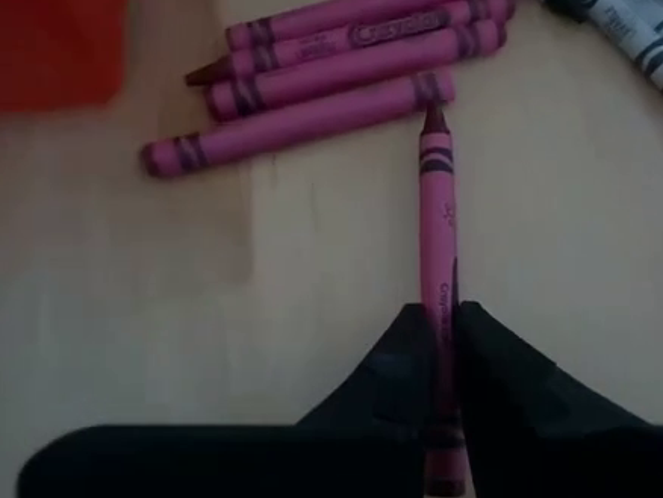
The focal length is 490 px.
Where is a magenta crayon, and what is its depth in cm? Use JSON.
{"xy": [247, 96], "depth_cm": 12.5}
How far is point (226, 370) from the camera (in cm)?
10.7
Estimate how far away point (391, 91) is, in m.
0.126
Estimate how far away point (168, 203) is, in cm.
11.9
